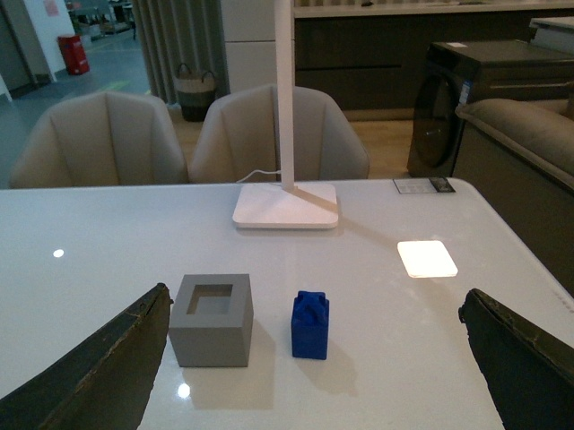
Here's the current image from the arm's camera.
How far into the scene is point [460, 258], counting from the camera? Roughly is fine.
64 cm.
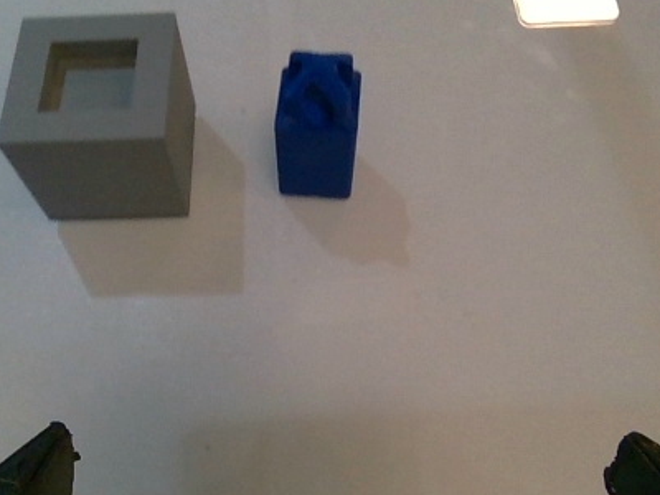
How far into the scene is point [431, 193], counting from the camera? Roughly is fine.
42 cm.
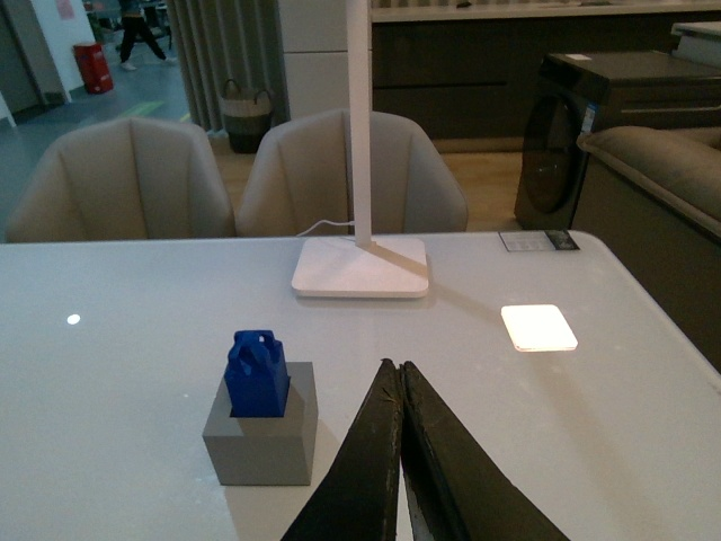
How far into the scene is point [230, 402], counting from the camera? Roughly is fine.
41 cm.
